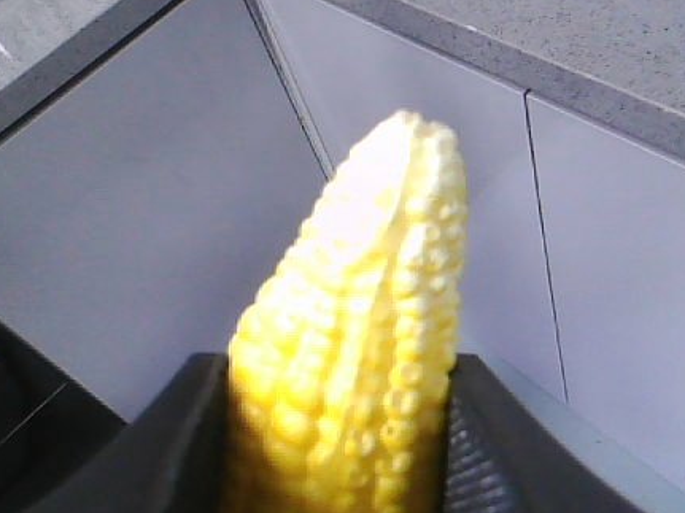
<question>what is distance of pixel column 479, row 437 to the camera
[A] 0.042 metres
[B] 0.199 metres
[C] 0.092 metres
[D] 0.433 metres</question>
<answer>C</answer>
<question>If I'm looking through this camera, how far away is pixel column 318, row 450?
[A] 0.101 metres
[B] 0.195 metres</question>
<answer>A</answer>
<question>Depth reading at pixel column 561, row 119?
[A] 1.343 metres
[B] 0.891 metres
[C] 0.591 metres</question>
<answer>C</answer>
